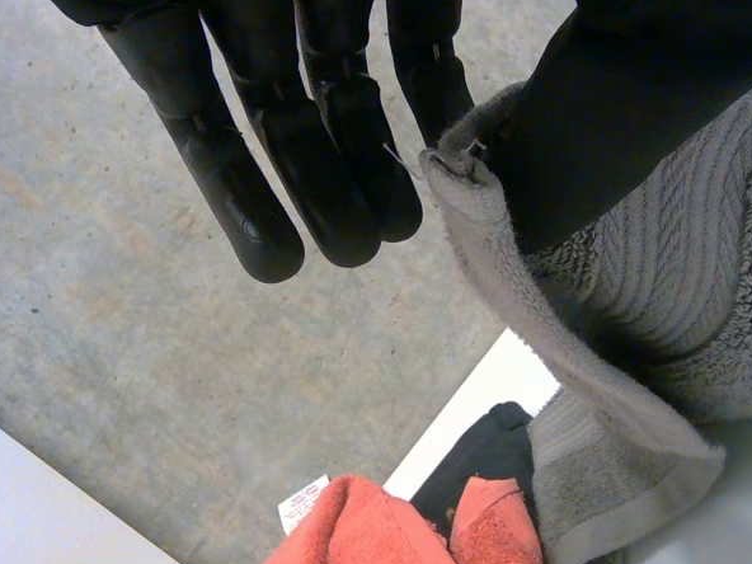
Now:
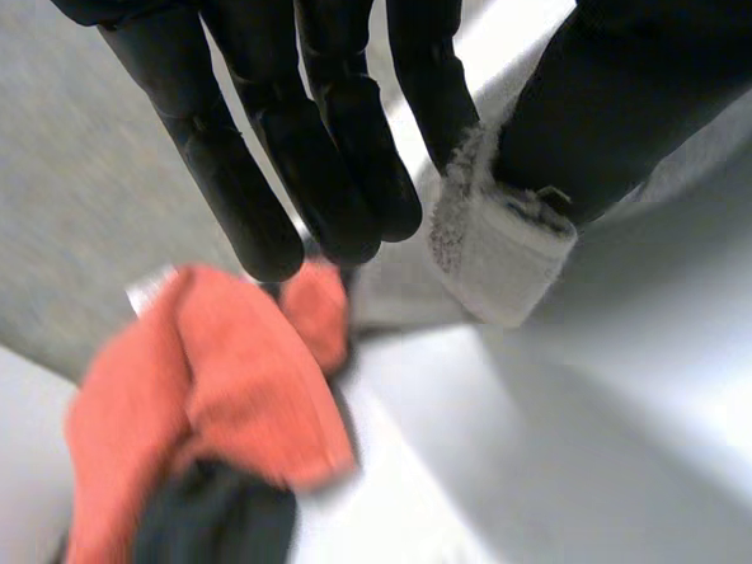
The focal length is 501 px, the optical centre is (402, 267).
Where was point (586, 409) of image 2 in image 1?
out of view
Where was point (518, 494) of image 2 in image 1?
out of view
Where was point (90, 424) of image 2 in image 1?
out of view
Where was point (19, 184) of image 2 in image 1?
[194, 381]
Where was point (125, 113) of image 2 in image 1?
[287, 306]
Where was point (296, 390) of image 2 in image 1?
out of view
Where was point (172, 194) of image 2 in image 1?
[327, 382]
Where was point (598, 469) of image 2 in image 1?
out of view
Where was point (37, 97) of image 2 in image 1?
[215, 299]
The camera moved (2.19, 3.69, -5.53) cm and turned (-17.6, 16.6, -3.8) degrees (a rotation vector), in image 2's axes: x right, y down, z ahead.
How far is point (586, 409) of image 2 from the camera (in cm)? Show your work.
Match in image 1: out of view, so can't triangulate
Estimated depth: about 22.6 cm
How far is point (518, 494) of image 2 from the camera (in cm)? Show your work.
Match in image 1: out of view, so can't triangulate
Estimated depth: about 22.3 cm
